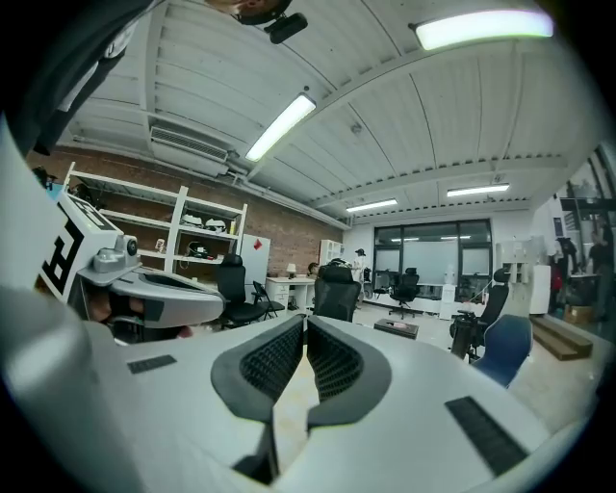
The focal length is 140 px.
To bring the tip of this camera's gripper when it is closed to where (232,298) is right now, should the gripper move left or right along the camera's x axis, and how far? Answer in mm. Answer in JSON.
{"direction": "left", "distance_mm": 1089}

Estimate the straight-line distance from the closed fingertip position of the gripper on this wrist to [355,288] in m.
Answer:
1.545

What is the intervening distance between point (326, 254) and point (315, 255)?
1.213 ft

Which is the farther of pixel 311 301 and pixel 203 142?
pixel 311 301

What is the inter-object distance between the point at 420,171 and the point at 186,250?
447.2 centimetres

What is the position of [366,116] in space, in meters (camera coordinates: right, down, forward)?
(0.716, -1.588, 1.377)

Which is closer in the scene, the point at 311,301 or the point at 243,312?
the point at 243,312

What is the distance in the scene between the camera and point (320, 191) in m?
3.491

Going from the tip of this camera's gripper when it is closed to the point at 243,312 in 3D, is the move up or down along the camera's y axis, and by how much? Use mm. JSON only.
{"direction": "down", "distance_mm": 822}

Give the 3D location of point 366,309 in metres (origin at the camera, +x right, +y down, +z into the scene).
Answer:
(1.653, 1.835, 3.792)

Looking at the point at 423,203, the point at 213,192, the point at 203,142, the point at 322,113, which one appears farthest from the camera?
the point at 423,203

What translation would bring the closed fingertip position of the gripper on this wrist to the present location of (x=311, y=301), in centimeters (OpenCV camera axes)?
(8.8, 144.4, 358.9)

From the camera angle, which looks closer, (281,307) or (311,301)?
(281,307)

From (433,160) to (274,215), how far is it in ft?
11.355

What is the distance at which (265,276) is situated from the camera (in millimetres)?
2639

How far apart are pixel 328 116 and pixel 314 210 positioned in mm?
2463

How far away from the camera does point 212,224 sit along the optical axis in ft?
6.646

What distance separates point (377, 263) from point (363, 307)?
1.581 m

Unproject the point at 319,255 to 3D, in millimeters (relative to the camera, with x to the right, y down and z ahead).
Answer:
(341, 327, 4576)

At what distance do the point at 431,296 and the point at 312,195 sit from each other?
4.369 m

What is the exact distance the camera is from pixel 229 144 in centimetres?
192.5

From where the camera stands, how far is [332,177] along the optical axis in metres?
2.860

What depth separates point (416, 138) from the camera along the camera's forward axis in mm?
1461

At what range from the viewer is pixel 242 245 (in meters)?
2.360

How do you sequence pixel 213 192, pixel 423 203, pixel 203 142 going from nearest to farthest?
pixel 203 142, pixel 213 192, pixel 423 203

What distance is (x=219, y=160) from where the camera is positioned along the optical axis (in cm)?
195.1

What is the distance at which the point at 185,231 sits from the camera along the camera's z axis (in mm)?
2054
